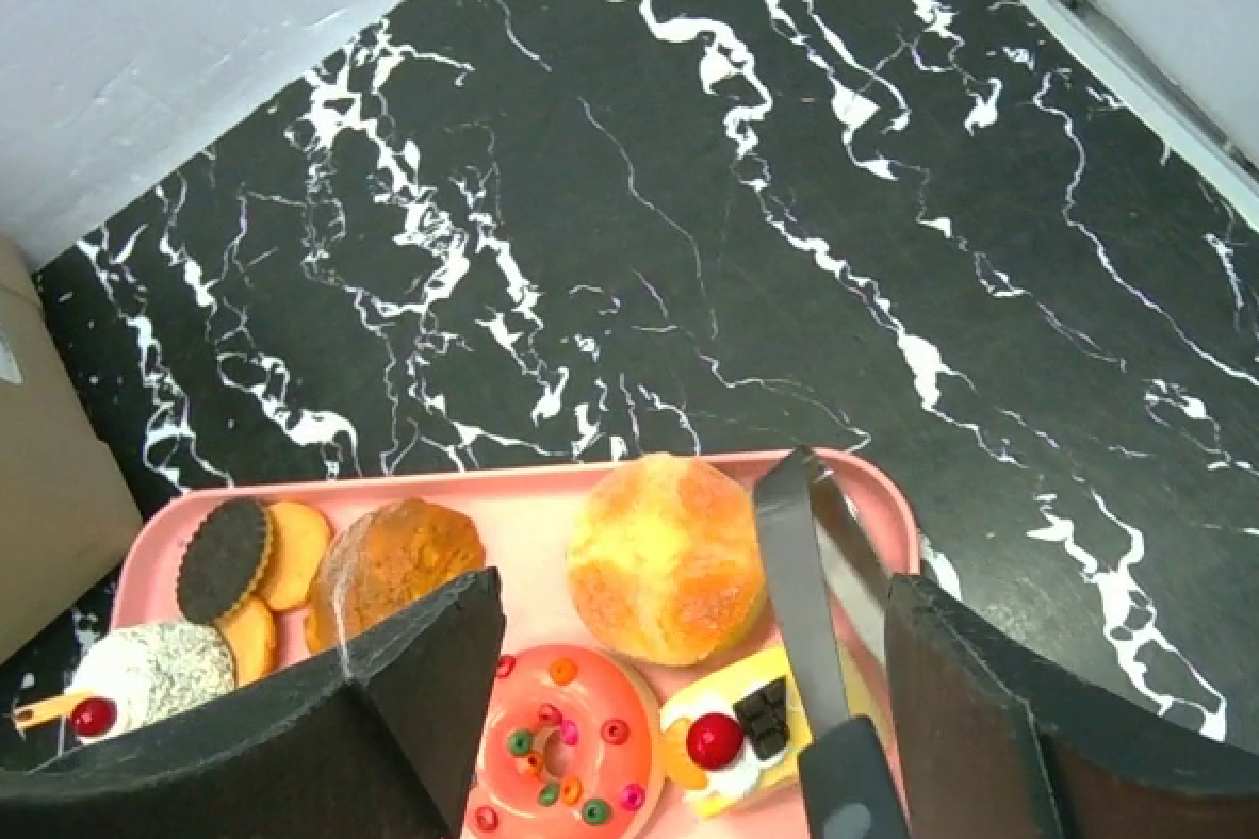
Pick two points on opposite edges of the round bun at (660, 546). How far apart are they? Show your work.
Real span ≈ 6.4 cm
Edges: (645, 458), (680, 665)
Span in the image = √((680 − 645)² + (665 − 458)²) = 210 px
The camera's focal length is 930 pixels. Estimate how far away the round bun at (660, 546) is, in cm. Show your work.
Distance = focal length × real span / span in the image = 930 × 6.4 / 210 = 28.3 cm
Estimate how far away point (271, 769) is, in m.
0.078
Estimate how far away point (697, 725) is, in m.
0.233
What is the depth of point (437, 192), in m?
0.389
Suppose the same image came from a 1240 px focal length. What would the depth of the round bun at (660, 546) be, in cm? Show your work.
Distance = focal length × real span / span in the image = 1240 × 6.4 / 210 = 37.8 cm
